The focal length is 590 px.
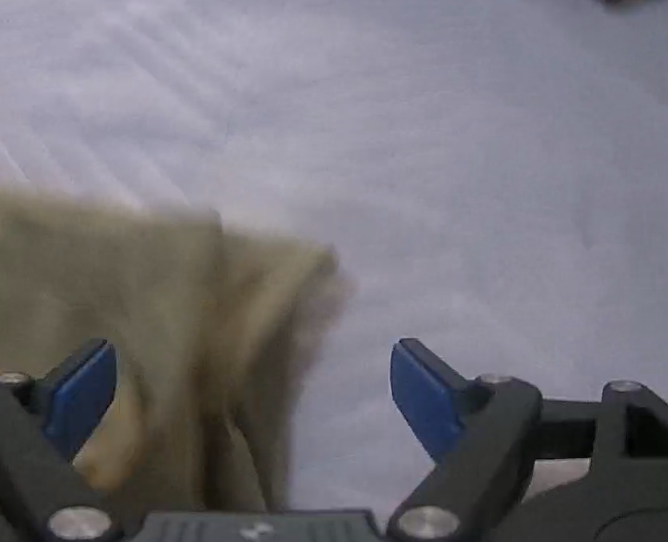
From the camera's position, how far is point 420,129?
0.308m

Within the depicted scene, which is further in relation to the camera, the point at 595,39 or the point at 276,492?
the point at 595,39

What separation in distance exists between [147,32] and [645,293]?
1.071 ft

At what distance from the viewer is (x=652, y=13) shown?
379 millimetres

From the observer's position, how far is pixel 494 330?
25.0 cm

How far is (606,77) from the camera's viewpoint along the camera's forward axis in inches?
13.24

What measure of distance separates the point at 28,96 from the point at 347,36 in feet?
0.657

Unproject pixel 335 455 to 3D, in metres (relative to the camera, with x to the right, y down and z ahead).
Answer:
(0.002, 0.071, 0.222)

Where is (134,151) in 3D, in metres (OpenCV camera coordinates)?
(-0.104, -0.062, 0.294)

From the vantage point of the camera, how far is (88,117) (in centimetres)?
30.5

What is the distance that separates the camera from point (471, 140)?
0.305 metres

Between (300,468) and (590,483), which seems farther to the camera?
(300,468)

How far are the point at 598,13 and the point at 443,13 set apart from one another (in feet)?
0.399

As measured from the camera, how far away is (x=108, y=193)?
10.99 inches

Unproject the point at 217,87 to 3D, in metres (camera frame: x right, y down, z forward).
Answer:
(-0.065, -0.103, 0.319)

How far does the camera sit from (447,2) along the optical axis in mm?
369

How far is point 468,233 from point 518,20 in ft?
0.602

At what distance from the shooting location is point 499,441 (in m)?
0.079

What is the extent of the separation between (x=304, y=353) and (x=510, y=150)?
155 mm

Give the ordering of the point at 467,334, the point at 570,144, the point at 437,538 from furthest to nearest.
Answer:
the point at 570,144
the point at 467,334
the point at 437,538

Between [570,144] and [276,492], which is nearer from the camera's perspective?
[276,492]

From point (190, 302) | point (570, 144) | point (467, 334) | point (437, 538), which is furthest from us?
point (570, 144)

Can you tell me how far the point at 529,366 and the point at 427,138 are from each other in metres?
0.130
